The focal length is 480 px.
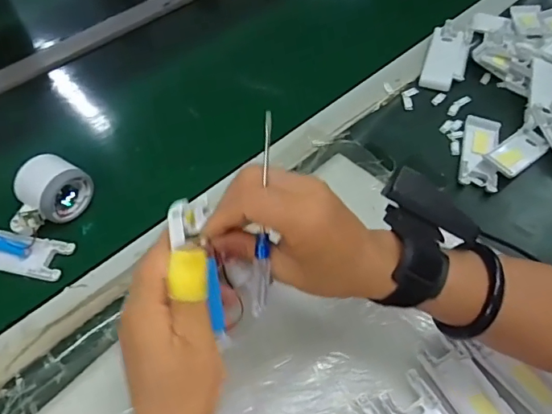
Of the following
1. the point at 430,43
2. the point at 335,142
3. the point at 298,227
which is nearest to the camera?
the point at 298,227

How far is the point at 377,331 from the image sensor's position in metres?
0.433

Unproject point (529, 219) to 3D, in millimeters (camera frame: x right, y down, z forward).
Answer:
(279, 12, 522)

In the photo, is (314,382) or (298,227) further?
(314,382)

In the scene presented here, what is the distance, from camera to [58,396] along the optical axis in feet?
1.352

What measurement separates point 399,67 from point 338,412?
0.427 m

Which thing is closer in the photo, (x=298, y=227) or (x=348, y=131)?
(x=298, y=227)

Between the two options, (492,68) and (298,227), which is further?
(492,68)

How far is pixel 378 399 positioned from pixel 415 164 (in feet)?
0.880

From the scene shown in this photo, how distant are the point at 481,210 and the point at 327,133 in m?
0.196

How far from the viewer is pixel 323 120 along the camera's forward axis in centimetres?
57.6

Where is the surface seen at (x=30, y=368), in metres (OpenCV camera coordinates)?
(-0.213, 0.139, 0.426)

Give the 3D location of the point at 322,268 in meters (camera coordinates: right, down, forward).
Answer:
(0.029, 0.037, 0.296)

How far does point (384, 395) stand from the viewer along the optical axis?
0.397 m

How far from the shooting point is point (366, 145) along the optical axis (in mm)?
560

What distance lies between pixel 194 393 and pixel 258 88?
607 millimetres

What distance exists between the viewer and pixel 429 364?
414 millimetres

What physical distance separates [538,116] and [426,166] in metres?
0.148

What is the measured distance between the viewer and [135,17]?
2.297 feet

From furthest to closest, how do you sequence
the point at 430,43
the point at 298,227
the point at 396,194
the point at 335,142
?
the point at 430,43 → the point at 335,142 → the point at 396,194 → the point at 298,227

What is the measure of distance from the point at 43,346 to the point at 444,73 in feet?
1.804

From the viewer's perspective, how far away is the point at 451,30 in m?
0.647

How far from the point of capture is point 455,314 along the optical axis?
1.117ft
